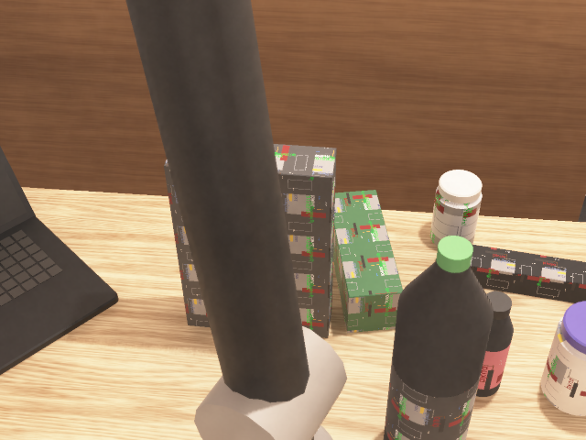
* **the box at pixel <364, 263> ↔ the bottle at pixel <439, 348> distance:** 31 cm
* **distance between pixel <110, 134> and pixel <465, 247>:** 100 cm
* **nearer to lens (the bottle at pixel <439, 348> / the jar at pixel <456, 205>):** the bottle
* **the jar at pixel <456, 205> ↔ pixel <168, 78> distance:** 63 cm
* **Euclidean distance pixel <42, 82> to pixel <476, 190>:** 83 cm
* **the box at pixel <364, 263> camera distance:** 105 cm
